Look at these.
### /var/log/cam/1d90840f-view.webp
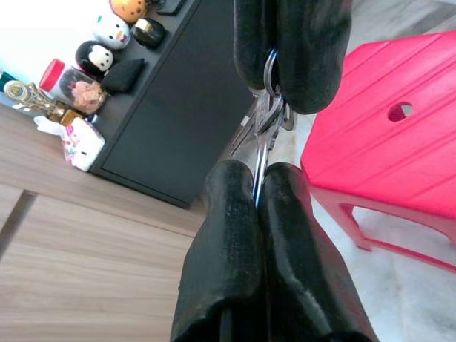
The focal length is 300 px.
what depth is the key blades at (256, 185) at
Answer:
8.9cm
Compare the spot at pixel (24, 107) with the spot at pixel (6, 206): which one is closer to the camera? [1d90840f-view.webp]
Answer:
The spot at pixel (6, 206)
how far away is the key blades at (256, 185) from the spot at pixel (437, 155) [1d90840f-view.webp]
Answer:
36.6cm
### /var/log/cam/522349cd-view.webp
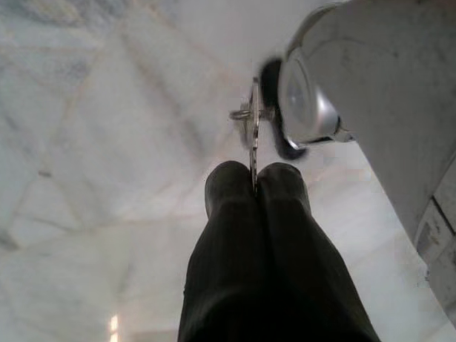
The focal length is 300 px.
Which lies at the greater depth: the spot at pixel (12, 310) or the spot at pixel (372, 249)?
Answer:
The spot at pixel (12, 310)
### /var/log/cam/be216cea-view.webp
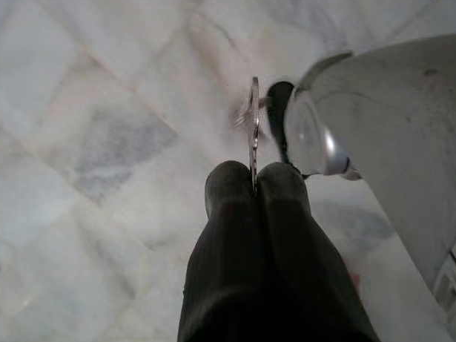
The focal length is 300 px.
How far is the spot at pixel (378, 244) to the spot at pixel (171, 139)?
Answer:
49.4cm
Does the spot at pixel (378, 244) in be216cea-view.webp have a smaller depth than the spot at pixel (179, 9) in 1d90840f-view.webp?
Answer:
Yes
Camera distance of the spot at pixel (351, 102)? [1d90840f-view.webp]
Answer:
47.0cm
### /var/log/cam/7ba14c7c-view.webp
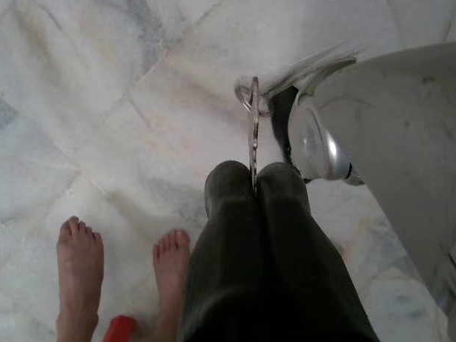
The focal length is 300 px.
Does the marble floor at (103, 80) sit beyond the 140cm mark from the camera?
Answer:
No
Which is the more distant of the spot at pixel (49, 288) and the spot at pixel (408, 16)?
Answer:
The spot at pixel (49, 288)
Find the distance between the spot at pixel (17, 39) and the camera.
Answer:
61.6cm
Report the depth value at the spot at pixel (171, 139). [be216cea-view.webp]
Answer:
62.4cm
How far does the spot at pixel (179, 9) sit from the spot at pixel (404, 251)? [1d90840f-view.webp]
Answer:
79.0cm
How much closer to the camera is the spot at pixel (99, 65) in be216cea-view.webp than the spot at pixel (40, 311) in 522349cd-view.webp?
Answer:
25.9cm
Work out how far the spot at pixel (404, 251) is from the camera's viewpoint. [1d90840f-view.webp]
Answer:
62.3cm
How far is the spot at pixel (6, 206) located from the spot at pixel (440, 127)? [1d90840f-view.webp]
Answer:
68.1cm
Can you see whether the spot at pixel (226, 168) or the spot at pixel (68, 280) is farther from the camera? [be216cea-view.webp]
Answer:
The spot at pixel (68, 280)
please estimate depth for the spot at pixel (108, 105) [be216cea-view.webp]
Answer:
61.6cm
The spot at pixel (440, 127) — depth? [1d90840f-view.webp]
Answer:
36.6cm
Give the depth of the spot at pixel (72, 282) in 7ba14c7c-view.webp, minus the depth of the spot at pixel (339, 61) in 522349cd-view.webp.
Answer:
39.6cm
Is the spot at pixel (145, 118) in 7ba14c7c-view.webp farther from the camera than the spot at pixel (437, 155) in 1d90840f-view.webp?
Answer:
Yes
